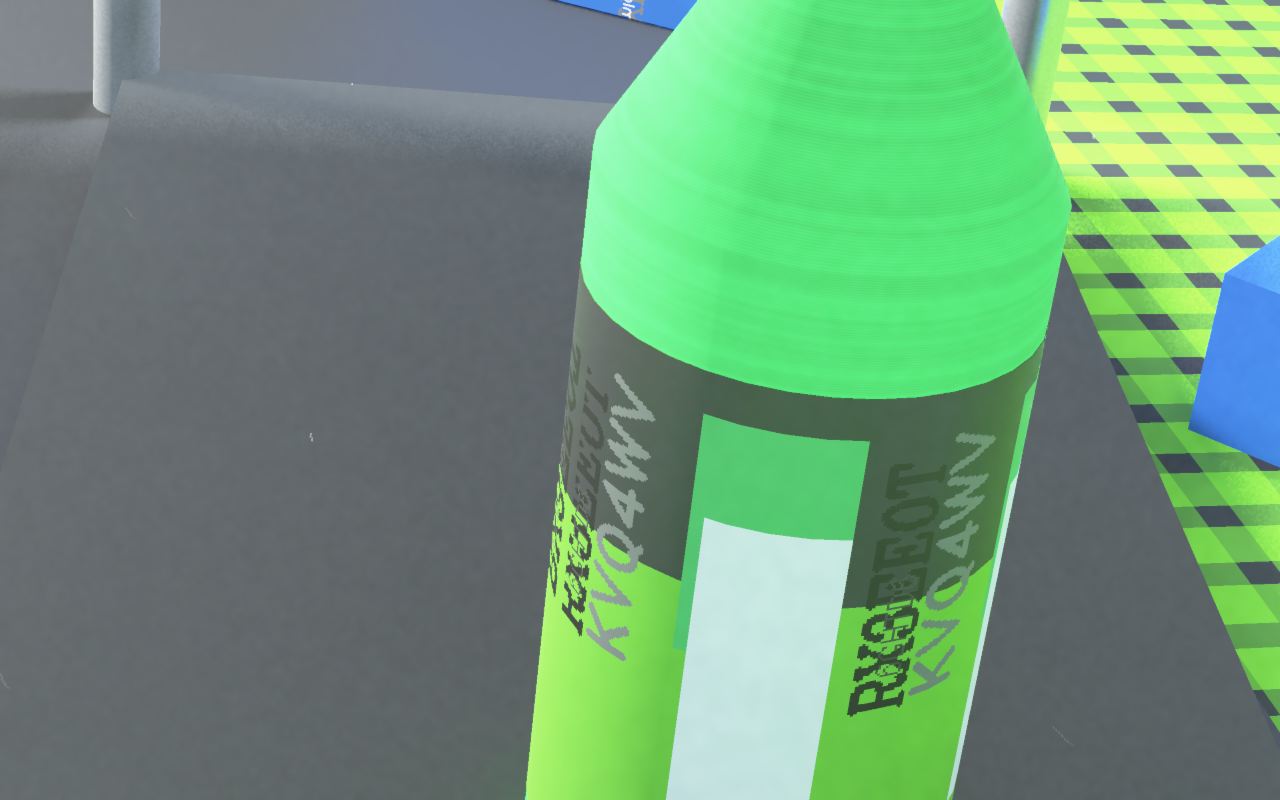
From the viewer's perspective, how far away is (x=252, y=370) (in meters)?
0.55

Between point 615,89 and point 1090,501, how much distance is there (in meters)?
0.24

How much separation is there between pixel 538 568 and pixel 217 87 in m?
0.23

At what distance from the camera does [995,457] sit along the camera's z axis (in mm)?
362

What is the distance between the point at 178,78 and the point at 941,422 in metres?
0.38

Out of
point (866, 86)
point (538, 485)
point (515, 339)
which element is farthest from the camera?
point (515, 339)

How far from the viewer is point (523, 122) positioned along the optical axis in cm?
68.2

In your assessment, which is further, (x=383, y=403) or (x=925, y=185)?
(x=383, y=403)

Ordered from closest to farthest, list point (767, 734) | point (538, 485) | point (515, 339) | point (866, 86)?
point (866, 86) → point (767, 734) → point (538, 485) → point (515, 339)

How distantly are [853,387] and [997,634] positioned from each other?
16.3 cm

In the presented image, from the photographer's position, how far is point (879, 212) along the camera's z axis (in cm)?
33.5

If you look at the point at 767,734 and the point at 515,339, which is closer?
the point at 767,734

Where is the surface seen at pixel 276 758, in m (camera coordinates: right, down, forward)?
(-0.061, 0.060, 0.439)

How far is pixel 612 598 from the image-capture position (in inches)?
14.64

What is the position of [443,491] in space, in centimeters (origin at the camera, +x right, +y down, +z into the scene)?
(-3.9, 1.8, 51.9)

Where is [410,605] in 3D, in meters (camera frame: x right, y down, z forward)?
(-0.042, 0.038, 0.483)

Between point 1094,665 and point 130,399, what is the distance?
20.1 cm

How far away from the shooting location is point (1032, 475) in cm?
54.9

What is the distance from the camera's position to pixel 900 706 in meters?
0.37

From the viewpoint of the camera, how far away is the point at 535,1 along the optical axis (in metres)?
0.79

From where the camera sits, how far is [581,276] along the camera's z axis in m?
0.37

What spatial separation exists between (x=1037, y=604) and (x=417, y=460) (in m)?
0.13
